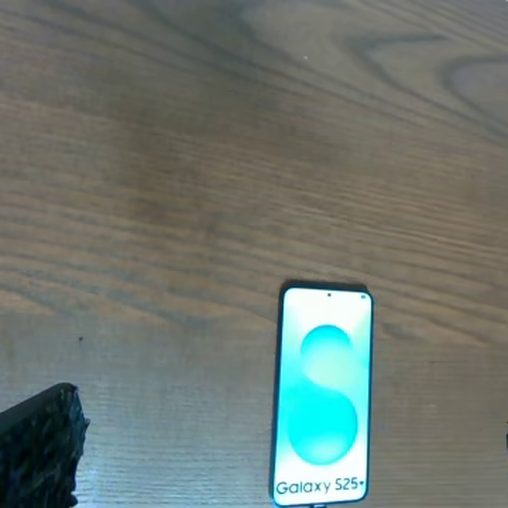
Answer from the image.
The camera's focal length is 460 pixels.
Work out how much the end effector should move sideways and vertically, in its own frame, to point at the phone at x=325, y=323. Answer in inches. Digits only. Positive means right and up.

+0.6, -5.1

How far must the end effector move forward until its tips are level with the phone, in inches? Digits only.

8.6

